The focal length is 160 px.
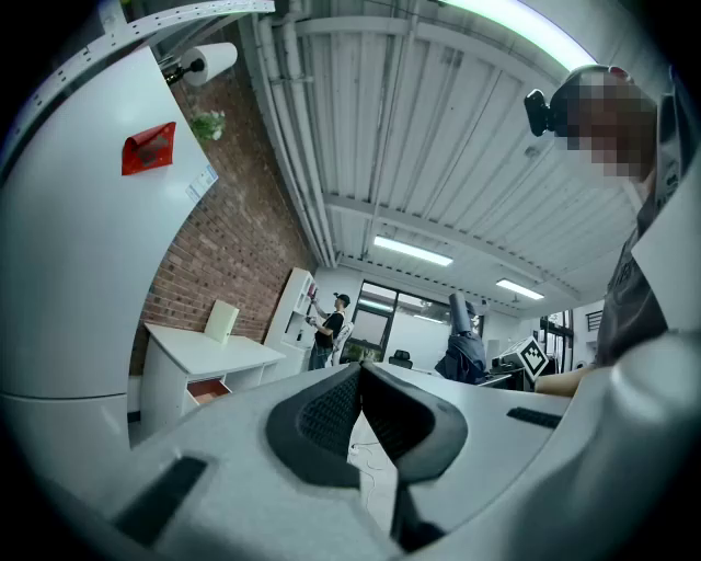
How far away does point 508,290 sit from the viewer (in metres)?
3.06

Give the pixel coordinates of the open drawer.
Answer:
(205, 389)

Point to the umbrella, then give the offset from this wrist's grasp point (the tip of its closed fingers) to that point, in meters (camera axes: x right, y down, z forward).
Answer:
[466,350], offset (0.199, 0.075, 0.156)

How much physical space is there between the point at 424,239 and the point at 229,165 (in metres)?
2.67

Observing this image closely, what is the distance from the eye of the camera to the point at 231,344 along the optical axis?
4.083 ft

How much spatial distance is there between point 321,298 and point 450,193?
318.7 centimetres

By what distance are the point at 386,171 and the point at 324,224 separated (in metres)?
1.10

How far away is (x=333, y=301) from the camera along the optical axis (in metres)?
3.77

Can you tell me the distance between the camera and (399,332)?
3.83 meters

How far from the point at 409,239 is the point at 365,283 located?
5.885ft

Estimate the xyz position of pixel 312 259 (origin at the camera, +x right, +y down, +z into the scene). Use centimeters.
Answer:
(-93.5, -50.2, 349.9)

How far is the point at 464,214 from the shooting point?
182.2cm

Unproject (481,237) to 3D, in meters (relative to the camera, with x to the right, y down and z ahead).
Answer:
(1.837, -0.662, 2.049)

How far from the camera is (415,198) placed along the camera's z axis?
190.0 cm

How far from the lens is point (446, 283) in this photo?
3770 millimetres

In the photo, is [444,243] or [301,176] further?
[444,243]

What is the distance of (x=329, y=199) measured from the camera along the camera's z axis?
7.197ft

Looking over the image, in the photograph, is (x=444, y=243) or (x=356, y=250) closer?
(x=444, y=243)

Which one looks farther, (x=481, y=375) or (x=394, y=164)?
(x=394, y=164)
